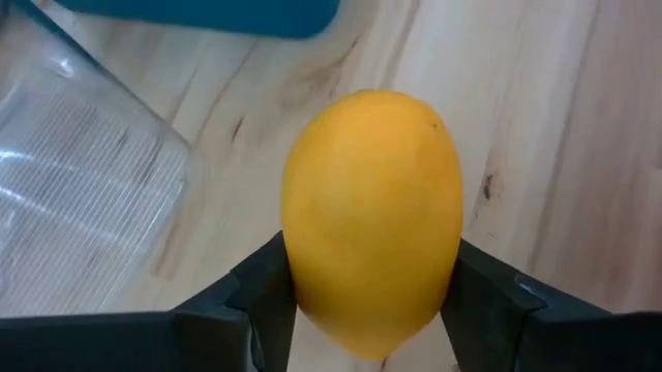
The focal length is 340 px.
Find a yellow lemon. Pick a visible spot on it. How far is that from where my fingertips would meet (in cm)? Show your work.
Where the fingertips would meet: pixel (365, 248), depth ≈ 11.0 cm
Yellow lemon: pixel (373, 216), depth ≈ 7.4 cm
Forward = object depth − fingertip depth = 7.4 − 11.0 = -3.6 cm
Right of the fingertips ≈ -0.1 cm
Down from the fingertips ≈ -1.3 cm
Straight-line distance = √(forward² + right² + down²) = √((-3.6)² + (-0.1)² + (-1.3)²) = 3.8 cm
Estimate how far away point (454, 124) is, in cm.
14.9
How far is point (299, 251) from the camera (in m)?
0.08
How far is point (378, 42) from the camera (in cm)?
16.3
